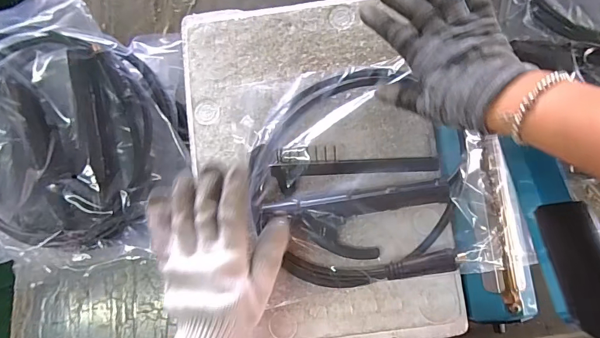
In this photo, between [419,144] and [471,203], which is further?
[419,144]

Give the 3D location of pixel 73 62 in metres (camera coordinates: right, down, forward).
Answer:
(-0.249, -0.117, 0.434)

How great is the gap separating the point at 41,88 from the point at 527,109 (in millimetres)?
506

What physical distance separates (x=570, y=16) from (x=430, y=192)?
0.291 metres

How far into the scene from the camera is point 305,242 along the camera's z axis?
1.358 ft

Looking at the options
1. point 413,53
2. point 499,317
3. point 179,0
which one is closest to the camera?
point 413,53

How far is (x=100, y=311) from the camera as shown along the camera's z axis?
0.489m

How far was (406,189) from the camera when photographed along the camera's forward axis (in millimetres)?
390

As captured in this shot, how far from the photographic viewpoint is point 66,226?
0.430 m

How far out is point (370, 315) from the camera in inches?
15.85

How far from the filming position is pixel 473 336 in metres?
0.452

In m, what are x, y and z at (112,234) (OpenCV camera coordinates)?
(-0.215, 0.075, 0.447)

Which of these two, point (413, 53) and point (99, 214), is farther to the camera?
point (99, 214)

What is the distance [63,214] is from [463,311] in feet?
1.477

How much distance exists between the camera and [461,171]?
1.270 ft

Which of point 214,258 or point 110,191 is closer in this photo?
point 214,258

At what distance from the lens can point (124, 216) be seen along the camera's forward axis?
44.3 cm

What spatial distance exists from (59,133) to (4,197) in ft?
0.301

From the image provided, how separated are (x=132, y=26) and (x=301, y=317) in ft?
1.459

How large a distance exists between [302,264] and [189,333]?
5.14 inches

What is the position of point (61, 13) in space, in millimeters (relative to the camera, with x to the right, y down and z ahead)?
(-268, -176, 443)

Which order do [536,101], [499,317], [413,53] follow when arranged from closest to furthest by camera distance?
[536,101]
[413,53]
[499,317]

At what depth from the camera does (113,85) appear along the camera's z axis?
0.453m
